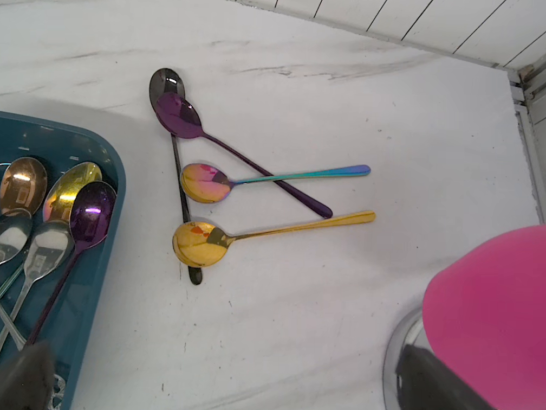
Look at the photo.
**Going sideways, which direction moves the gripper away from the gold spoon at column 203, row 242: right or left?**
right

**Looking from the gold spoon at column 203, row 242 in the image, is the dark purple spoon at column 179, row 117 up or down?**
up

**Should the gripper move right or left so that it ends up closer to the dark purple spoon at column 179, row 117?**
left

